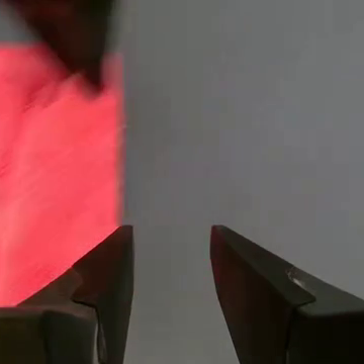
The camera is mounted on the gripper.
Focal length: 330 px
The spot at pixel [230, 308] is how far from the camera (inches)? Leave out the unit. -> 4
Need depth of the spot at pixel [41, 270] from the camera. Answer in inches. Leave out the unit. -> 6
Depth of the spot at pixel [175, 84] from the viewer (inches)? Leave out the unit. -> 8
